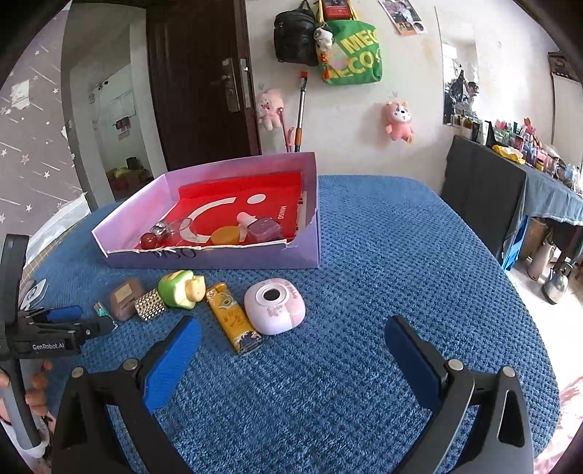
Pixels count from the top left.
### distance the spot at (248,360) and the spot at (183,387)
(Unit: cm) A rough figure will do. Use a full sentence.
The real-world distance between the spot at (248,360) and the spot at (183,387) is approximately 6 centimeters.

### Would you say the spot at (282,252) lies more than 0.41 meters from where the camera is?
no

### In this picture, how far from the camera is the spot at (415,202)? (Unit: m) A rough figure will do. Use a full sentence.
In this image, the depth of the spot at (415,202) is roughly 0.34 meters.

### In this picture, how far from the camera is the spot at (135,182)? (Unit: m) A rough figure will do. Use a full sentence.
The distance from the camera to the spot at (135,182) is 3.22 meters.

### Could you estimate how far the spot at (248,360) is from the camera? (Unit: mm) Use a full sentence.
The spot at (248,360) sits 156 millimeters from the camera.

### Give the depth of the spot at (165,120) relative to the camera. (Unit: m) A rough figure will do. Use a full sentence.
The depth of the spot at (165,120) is 1.04 meters.

